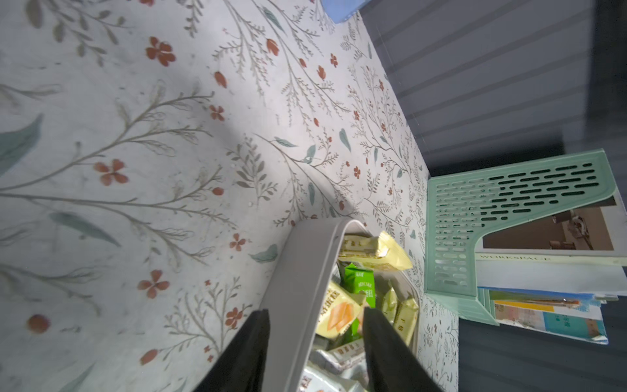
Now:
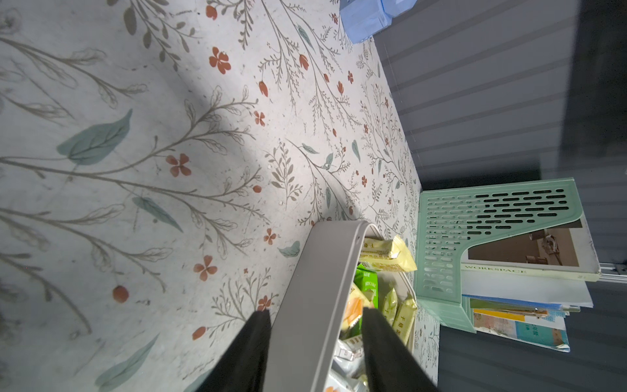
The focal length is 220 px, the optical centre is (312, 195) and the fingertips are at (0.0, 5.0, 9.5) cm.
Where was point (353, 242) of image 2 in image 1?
[330, 243]
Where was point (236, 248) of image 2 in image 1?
[194, 259]
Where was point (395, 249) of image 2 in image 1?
[383, 247]
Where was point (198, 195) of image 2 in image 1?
[139, 204]
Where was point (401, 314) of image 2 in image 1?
[401, 315]
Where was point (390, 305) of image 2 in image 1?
[389, 305]
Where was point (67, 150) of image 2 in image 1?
out of view
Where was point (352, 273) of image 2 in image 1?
[327, 277]
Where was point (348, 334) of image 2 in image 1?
[339, 343]
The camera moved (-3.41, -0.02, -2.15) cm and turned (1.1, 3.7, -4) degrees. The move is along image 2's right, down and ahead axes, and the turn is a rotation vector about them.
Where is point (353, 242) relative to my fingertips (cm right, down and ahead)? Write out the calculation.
In image 1: (330, 243)
Lens distortion: small
Without the rotation = (330, 243) rotated by (-1.1, -3.7, 4) degrees = (312, 248)
Disparity in x = 312 - 353 = -41 px
Pixels from centre = 312 - 312 = 0 px
Depth = (focal length × move right - pixels from centre × move ahead) / disparity = (220 × (-3.41) - 0 × (-2.15)) / (-41) = (-750.2 - 0) / (-41) = -750.2 / (-41) = 18.3 cm
Right of the camera ≈ 3.4 cm
Down from the camera ≈ 3.6 cm
Offset = (right, down, depth) - fingertips = (3.4, 3.6, 18.3) - (0.0, 5.0, 9.5) = (3.4, -1.4, 8.8) cm
Between the fingers? no
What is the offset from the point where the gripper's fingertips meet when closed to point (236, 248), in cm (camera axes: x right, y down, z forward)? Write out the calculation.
In image 1: (194, 259)
Lens distortion: small
Without the rotation = (194, 259) rotated by (-1.1, -3.7, 4) degrees = (170, 257)
Disparity in x = 170 - 236 = -66 px
Pixels from centre = 170 - 312 = -142 px
Depth = (focal length × move right - pixels from centre × move ahead) / disparity = (220 × (-3.41) - (-142) × (-2.15)) / (-66) = (-750.2 - 305.3) / (-66) = -1055.5 / (-66) = 16.0 cm
Right of the camera ≈ -5.6 cm
Down from the camera ≈ 3.6 cm
Offset = (right, down, depth) - fingertips = (-5.6, 3.6, 16.0) - (0.0, 5.0, 9.5) = (-5.6, -1.4, 6.5) cm
Between the fingers? no
